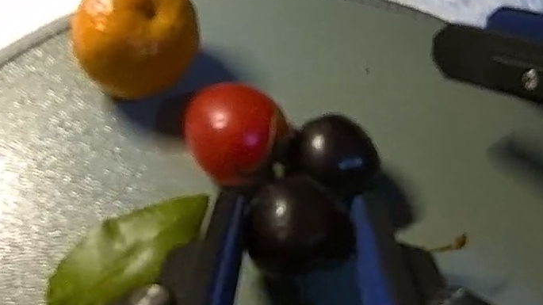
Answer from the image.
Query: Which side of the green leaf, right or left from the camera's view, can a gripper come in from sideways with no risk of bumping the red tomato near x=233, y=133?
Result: Left.
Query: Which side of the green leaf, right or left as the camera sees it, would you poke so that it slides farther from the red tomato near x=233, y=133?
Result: Right.
